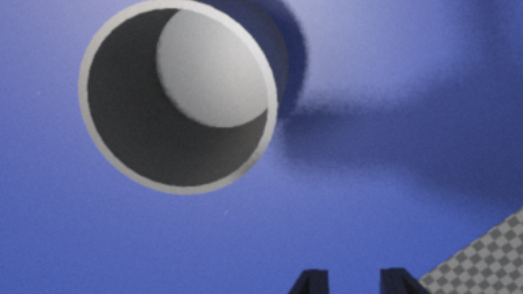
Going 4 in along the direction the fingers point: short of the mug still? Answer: Yes.
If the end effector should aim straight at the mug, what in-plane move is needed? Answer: The offset is 2.9 in left and 1.1 in up.
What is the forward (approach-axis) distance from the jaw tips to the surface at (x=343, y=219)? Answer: About 6.2 in along the axis.
